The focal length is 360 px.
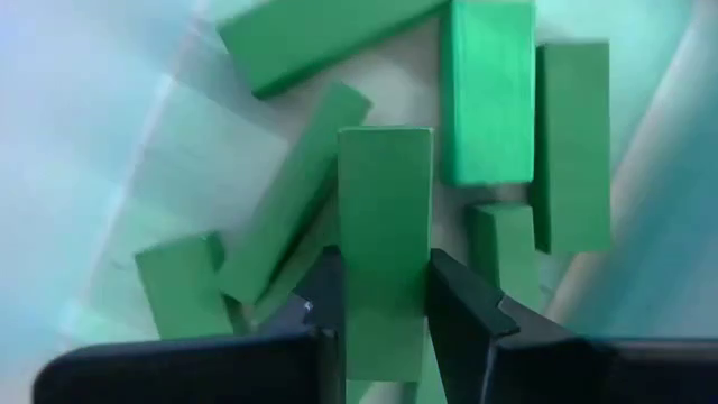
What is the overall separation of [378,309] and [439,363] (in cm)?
2.0

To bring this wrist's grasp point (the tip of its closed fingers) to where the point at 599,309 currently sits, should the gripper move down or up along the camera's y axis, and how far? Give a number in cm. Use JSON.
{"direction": "down", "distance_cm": 2.7}

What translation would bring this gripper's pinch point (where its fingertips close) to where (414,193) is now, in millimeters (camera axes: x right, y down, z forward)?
(1, -21, -21)

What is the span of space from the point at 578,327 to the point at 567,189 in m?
0.063

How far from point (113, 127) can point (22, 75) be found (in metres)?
0.034

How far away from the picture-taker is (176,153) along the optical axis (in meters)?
0.135

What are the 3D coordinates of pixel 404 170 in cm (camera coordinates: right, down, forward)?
(0.9, -0.8, 8.7)

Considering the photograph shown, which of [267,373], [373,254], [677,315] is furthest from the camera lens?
[677,315]

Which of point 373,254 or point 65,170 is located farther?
point 65,170

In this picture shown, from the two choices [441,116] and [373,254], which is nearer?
[373,254]

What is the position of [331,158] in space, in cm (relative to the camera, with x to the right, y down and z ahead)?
(-1.1, -1.4, 11.8)

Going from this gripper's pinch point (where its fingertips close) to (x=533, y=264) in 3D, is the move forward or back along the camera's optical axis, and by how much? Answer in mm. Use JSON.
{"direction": "forward", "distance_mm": 22}

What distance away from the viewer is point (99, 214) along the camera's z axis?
13.5 centimetres

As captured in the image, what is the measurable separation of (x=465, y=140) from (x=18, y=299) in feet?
0.570

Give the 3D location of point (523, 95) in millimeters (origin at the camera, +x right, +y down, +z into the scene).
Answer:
(56, -38, 129)

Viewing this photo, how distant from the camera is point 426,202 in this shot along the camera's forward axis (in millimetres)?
89

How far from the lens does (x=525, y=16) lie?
0.126 metres

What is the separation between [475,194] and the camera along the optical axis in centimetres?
14.5

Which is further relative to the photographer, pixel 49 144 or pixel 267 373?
pixel 49 144

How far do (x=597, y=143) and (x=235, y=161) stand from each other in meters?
0.136

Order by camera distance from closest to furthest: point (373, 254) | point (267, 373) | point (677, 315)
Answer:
point (267, 373), point (373, 254), point (677, 315)

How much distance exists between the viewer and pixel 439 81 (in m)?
0.141

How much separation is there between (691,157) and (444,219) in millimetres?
109

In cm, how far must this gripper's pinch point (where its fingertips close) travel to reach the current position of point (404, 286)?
1.5

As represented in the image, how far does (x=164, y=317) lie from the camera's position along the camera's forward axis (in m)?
0.125

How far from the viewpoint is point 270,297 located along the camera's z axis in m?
0.131

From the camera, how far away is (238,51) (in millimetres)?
117
